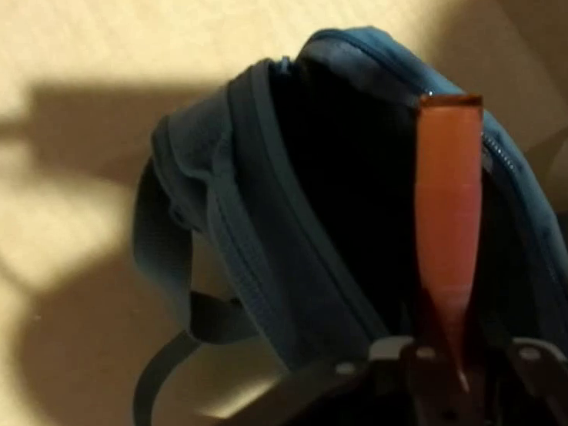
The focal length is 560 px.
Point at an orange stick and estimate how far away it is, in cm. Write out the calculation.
Pixel: (450, 113)
Endpoints: (446, 343), (449, 95)
Apparent span = sqrt((449 - 446)^2 + (343 - 95)^2) = 248 px
Actual span: about 6.4 cm
Distance from the camera = focal length * actual span / apparent span = 560 * 6.4 / 248 = 14.5 cm
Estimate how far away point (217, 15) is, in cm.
30.4
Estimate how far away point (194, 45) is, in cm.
30.6
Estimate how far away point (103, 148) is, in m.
0.31
